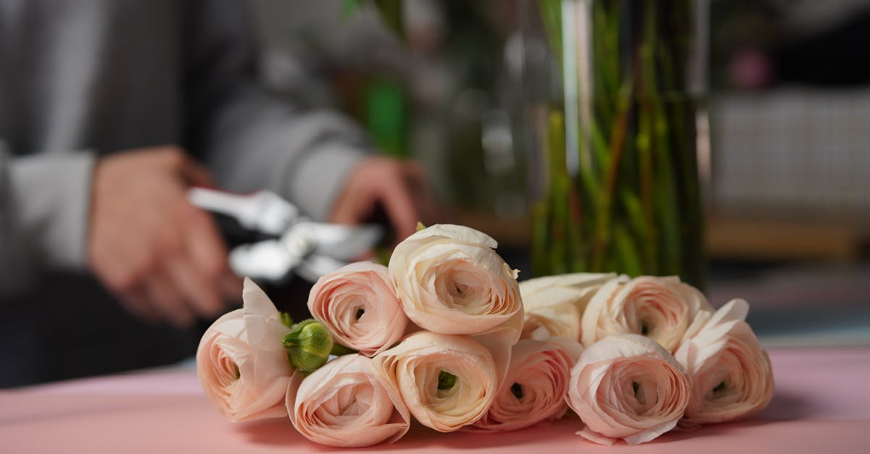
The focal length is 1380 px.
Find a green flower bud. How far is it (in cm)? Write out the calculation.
Position in the image: (308, 345)
Edges: (301, 371), (315, 320)
Span in the image = sqrt((315 - 301)^2 + (371 - 320)^2) = 53 px
Actual span: about 2.3 cm
Distance from the camera = focal length * actual span / span in the image = 1380 * 2.3 / 53 = 59.9 cm
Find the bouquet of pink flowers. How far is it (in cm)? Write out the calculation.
Position in the image: (483, 350)
Edges: (201, 346), (766, 359)
Span in the image = sqrt((766 - 201)^2 + (359 - 346)^2) = 565 px
Actual span: about 24.9 cm
Distance from the camera = focal length * actual span / span in the image = 1380 * 24.9 / 565 = 60.8 cm
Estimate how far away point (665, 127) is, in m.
0.809
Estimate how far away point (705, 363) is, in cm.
62.6
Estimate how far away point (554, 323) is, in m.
0.648
